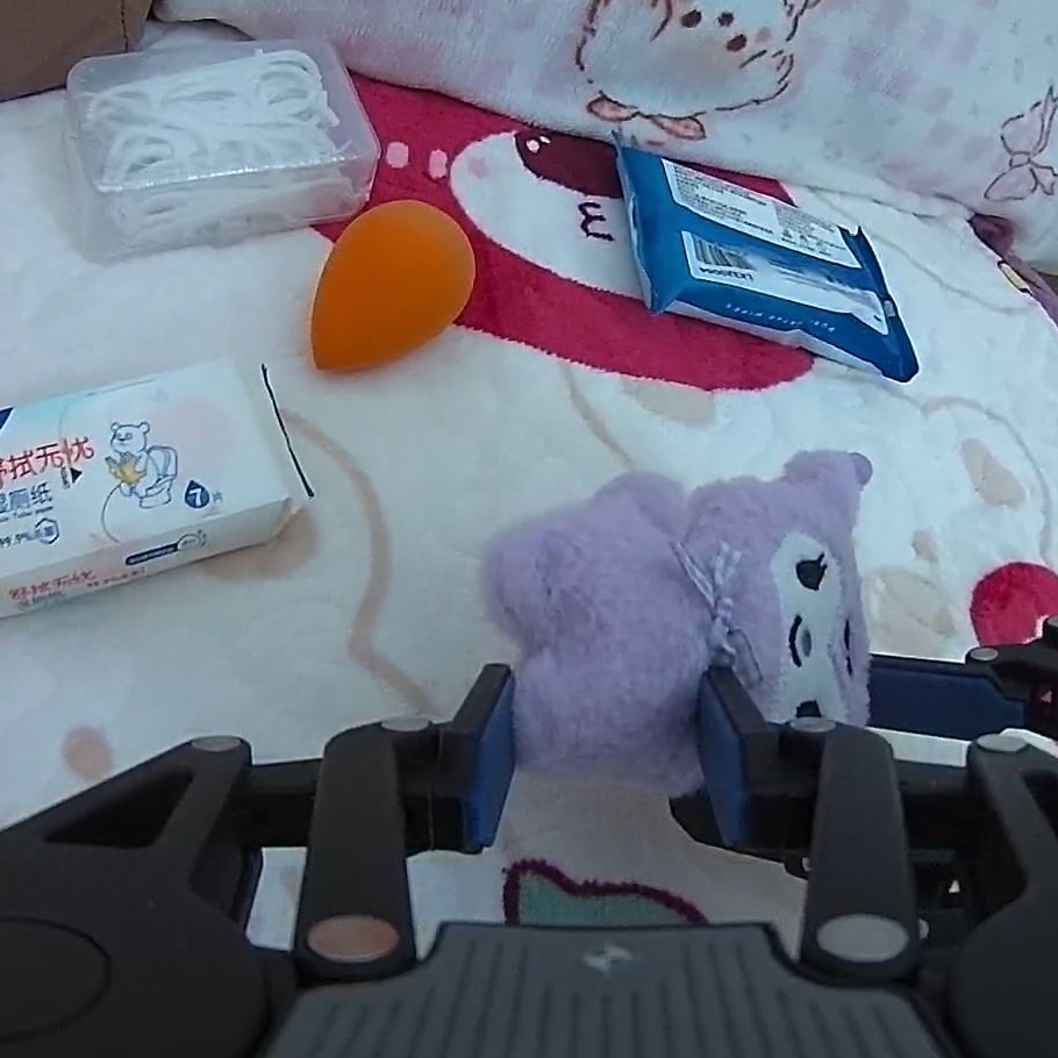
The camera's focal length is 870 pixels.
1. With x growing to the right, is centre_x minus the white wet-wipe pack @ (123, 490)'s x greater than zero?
Yes.
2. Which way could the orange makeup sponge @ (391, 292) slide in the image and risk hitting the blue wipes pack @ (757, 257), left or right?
Right.
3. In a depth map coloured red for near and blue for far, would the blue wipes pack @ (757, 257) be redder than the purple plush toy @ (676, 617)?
No.
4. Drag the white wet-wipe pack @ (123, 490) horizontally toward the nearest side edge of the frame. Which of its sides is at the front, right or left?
Left.
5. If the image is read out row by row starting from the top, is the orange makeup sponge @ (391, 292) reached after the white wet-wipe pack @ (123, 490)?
No.
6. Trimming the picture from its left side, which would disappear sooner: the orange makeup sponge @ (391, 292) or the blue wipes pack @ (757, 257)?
The orange makeup sponge.
